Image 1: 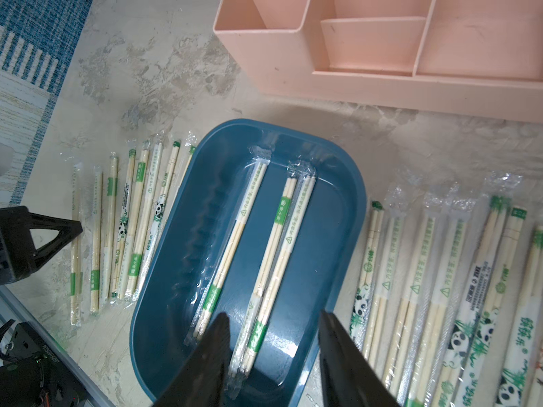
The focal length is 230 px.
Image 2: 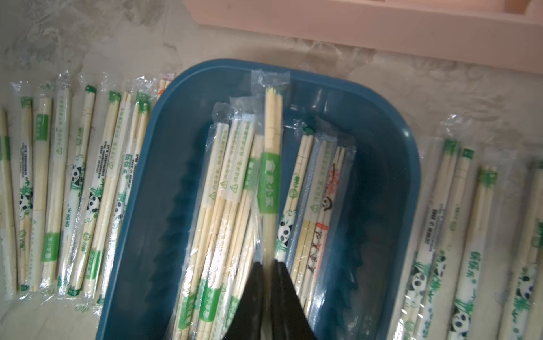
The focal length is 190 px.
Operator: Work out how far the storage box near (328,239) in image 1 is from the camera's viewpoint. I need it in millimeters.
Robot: 228
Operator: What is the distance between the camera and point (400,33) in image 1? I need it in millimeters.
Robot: 174
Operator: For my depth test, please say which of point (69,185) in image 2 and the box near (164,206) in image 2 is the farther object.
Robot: point (69,185) in image 2
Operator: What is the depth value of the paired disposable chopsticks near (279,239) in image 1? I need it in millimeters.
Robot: 244
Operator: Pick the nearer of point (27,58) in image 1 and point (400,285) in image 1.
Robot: point (400,285) in image 1
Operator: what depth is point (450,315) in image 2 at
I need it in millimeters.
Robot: 153
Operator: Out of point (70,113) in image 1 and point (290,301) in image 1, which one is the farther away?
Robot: point (70,113) in image 1
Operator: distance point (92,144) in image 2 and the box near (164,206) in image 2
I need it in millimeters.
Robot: 132
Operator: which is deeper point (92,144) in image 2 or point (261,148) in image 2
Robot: point (92,144) in image 2
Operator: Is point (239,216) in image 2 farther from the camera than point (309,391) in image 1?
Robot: No.
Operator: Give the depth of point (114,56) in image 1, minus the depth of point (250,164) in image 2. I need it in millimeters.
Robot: 248
